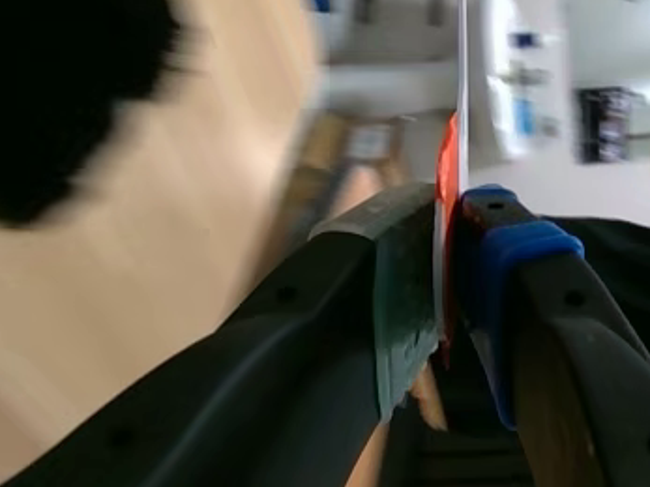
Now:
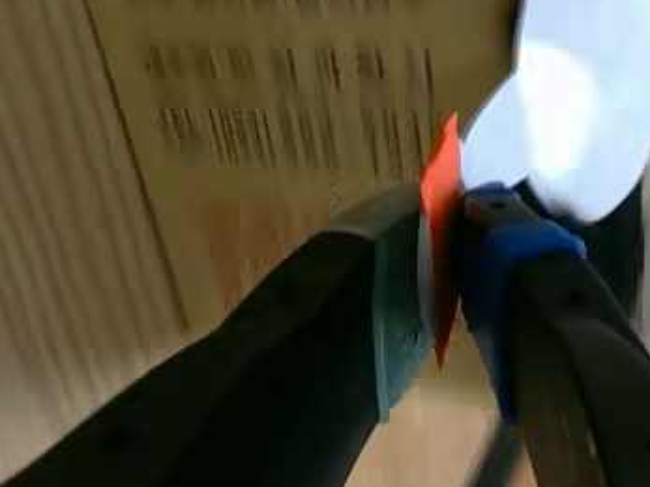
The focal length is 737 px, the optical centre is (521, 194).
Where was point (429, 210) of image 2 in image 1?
moved
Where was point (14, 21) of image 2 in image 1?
out of view
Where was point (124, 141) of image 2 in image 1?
out of view
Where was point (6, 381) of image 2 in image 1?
out of view
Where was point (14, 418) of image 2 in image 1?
out of view
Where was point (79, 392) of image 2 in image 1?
out of view
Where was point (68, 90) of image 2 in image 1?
out of view
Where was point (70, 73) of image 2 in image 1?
out of view
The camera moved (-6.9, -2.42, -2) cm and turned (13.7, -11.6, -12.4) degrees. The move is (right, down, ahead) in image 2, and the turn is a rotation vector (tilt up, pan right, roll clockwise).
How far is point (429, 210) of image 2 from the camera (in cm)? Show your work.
In image 1: it moved, so can't triangulate
Depth ≈ 10.8 cm
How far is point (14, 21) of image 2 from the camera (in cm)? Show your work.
In image 1: out of view, so can't triangulate
Depth ≈ 15.0 cm
